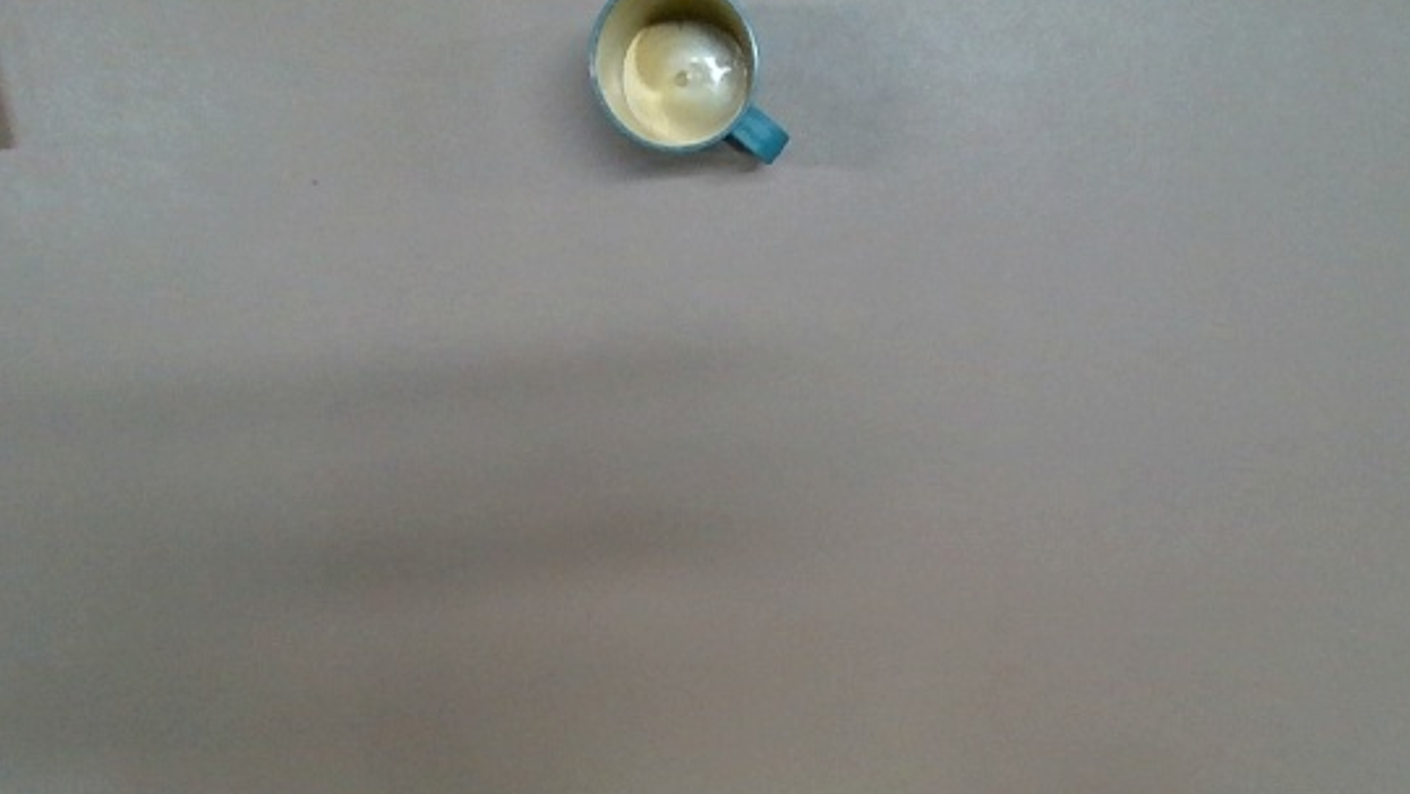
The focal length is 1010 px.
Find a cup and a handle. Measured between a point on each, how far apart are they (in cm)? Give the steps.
Cup: at (674, 58), depth ≈ 57.1 cm
Handle: at (758, 131), depth ≈ 55.5 cm
Difference in the image plane ≈ 6.6 cm
Depth difference = 57.1 - 55.5 = 1.6 cm
Distance = √(difference in the image plane² + depth difference²) = √(6.6² + 1.6²) = 6.8 cm
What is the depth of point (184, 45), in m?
0.576
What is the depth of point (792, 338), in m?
0.615
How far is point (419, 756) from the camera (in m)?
0.704
